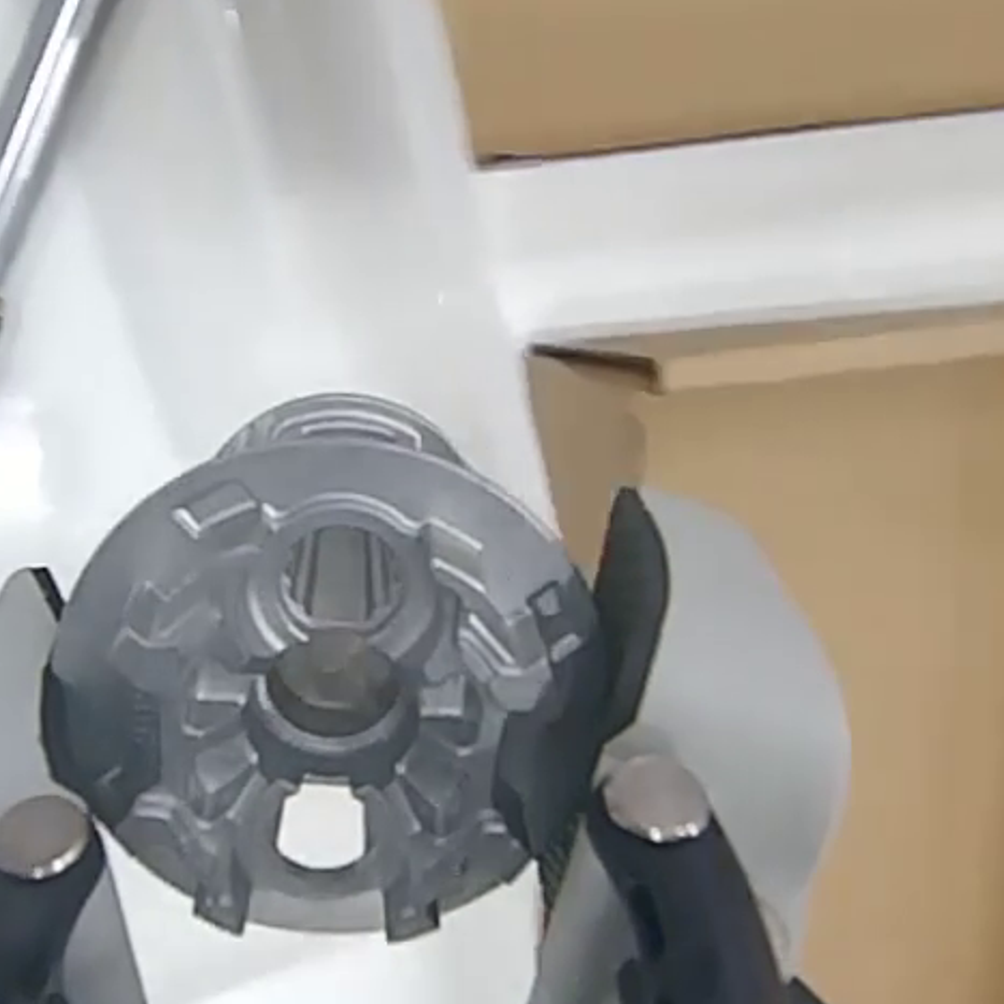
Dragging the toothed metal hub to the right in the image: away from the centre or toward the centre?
toward the centre

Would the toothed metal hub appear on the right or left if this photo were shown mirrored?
right

